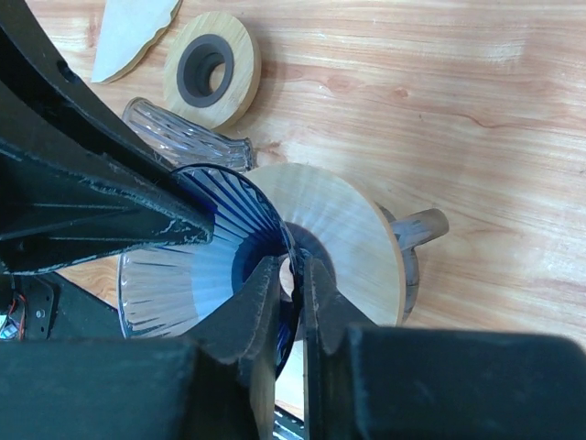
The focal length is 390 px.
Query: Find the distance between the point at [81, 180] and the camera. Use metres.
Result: ~0.128 metres
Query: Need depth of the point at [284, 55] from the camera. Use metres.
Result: ~0.319 metres
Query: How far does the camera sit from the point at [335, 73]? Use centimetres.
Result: ~29.8 centimetres
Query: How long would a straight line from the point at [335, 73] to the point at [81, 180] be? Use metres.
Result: ~0.221 metres
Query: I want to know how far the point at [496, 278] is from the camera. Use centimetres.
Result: ~24.6 centimetres
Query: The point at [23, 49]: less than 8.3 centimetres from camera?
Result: no
